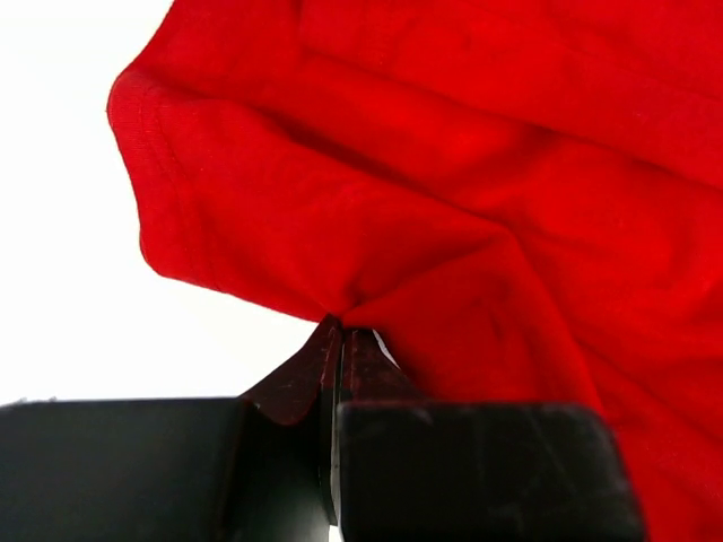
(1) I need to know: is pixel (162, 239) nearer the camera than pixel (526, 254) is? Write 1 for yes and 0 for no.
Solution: 0
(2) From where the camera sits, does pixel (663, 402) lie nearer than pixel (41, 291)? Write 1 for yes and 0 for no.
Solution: 1
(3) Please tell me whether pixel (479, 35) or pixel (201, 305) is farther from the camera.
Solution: pixel (201, 305)
